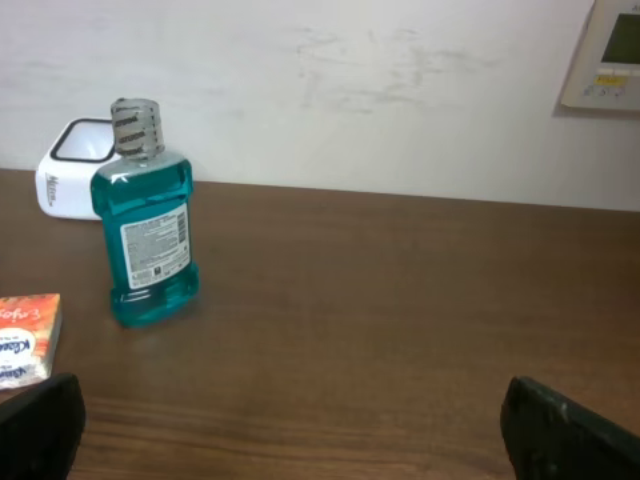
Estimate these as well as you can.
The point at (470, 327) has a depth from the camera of 39.1 cm.
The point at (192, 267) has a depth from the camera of 37.4 cm.
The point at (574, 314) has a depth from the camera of 42.4 cm.
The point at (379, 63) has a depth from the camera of 56.2 cm.
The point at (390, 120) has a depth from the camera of 59.9 cm.
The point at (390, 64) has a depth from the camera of 56.4 cm.
